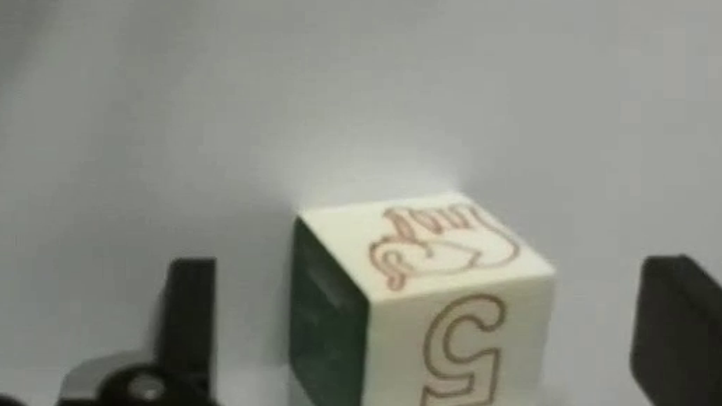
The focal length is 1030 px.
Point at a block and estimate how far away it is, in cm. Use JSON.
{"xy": [421, 296], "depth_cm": 14.4}
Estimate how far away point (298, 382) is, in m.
0.18
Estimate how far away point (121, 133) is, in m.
0.15
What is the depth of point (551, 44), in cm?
17.0
